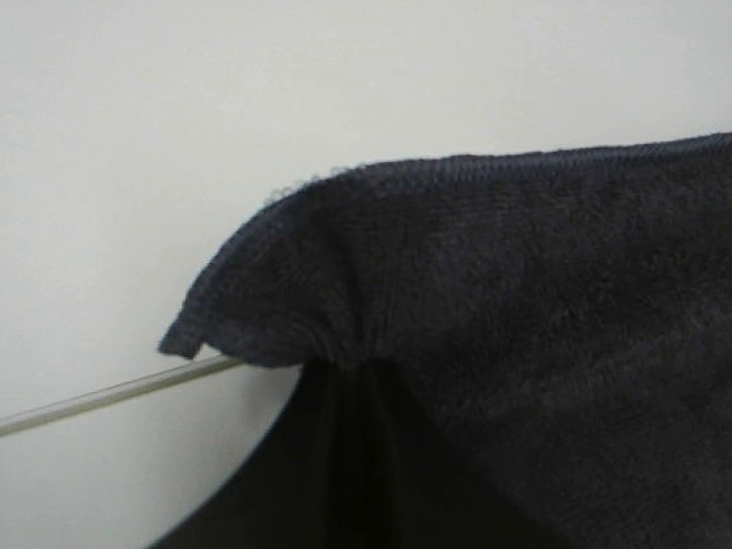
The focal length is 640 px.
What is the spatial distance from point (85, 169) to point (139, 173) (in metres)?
0.018

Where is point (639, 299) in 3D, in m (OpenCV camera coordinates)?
(0.084, 0.008, 0.204)

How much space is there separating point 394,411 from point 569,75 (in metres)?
0.208

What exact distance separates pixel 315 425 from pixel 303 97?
17.8 centimetres

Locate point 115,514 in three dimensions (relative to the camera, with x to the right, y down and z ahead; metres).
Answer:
(-0.060, 0.057, 0.157)

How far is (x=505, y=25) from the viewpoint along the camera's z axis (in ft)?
0.916

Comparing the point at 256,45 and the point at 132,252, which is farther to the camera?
the point at 256,45

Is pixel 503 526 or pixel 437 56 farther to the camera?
pixel 437 56

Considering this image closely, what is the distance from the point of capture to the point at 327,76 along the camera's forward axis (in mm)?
253

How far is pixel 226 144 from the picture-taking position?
0.229 metres

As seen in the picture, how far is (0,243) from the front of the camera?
0.652 feet

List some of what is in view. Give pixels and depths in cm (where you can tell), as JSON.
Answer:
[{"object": "table", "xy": [63, 405], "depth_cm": 17.1}, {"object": "towel", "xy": [324, 307]}]

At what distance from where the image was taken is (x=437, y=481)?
79mm

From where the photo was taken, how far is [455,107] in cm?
24.6

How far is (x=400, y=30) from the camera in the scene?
0.274 m

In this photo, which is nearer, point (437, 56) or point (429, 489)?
point (429, 489)

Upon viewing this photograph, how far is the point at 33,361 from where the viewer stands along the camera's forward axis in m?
0.177

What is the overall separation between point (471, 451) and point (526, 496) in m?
0.017
